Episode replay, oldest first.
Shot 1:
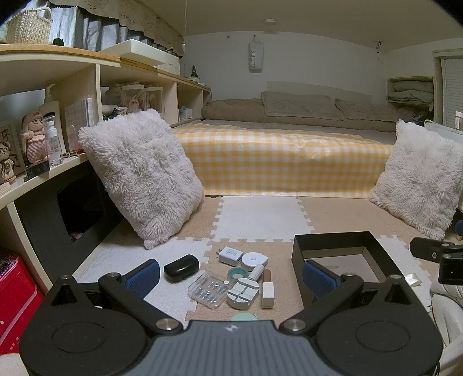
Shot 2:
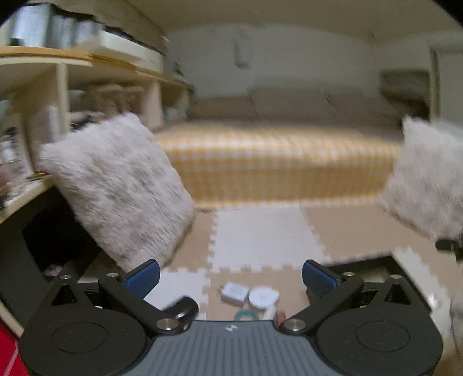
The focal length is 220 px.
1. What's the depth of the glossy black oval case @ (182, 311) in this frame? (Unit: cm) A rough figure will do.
34 cm
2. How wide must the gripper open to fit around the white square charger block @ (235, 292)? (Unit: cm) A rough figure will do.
5 cm
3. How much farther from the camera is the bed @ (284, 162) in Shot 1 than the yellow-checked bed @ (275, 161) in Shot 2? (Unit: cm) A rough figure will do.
11 cm
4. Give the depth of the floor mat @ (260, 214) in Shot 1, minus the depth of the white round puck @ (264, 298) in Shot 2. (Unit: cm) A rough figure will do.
32 cm
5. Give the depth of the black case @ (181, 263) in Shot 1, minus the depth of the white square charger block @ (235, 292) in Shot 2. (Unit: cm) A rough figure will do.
6 cm
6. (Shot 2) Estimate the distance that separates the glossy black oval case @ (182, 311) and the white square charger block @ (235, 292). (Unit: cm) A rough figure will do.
11 cm
